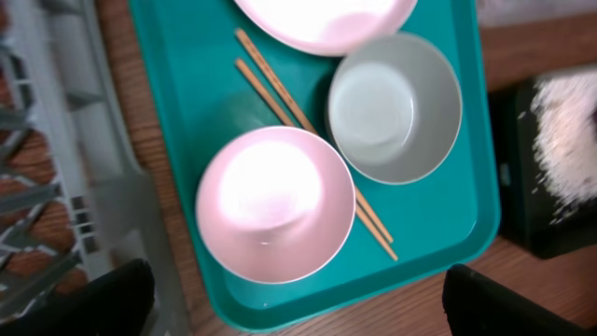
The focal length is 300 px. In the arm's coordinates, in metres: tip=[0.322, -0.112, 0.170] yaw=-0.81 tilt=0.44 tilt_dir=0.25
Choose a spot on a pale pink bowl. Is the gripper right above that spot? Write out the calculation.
Pale pink bowl: pixel (275, 205)
Going straight down, the gripper lands at: (251, 193)
Error right in the image ≈ 0.021 m
Error up in the image ≈ -0.013 m
Image right, in the arm's axes = (cos(yaw), sin(yaw)) = (cos(-0.81), sin(-0.81)) = (0.689, -0.724)
Image up, in the arm's axes = (-sin(yaw), cos(yaw)) = (0.724, 0.689)
Move = error right × image right + error up × image up = 0.021 × (0.689, -0.724) + (-0.013) × (0.724, 0.689) = (0.005, -0.024) m
Goal = tip + move = (0.322, -0.112) + (0.005, -0.024) = (0.327, -0.136) m
Distance to move = √(0.005² + (-0.024)²) = 0.025 m
Lined up (within 0.02 m)? 0.025 ≥ 0.02, so no
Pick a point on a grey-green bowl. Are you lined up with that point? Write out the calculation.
Grey-green bowl: pixel (397, 106)
Going straight down, the gripper lands at: (251, 193)
Error right in the image ≈ 0.134 m
Error up in the image ≈ 0.078 m
Image right, in the arm's axes = (cos(yaw), sin(yaw)) = (cos(-0.81), sin(-0.81)) = (0.689, -0.724)
Image up, in the arm's axes = (-sin(yaw), cos(yaw)) = (0.724, 0.689)
Move = error right × image right + error up × image up = 0.134 × (0.689, -0.724) + 0.078 × (0.724, 0.689) = (0.149, -0.043) m
Goal = tip + move = (0.322, -0.112) + (0.149, -0.043) = (0.471, -0.155) m
Distance to move = √(0.149² + (-0.043)²) = 0.155 m
Lined up (within 0.02 m)? 0.155 ≥ 0.02, so no
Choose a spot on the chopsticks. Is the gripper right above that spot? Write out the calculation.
Chopsticks: pixel (288, 97)
Going straight down, the gripper lands at: (251, 193)
Error right in the image ≈ 0.030 m
Error up in the image ≈ 0.083 m
Image right, in the arm's axes = (cos(yaw), sin(yaw)) = (cos(-0.81), sin(-0.81)) = (0.689, -0.724)
Image up, in the arm's axes = (-sin(yaw), cos(yaw)) = (0.724, 0.689)
Move = error right × image right + error up × image up = 0.030 × (0.689, -0.724) + 0.083 × (0.724, 0.689) = (0.081, 0.035) m
Goal = tip + move = (0.322, -0.112) + (0.081, 0.035) = (0.403, -0.077) m
Distance to move = √(0.081² + 0.035²) = 0.088 m
Lined up (within 0.02 m)? 0.088 ≥ 0.02, so no
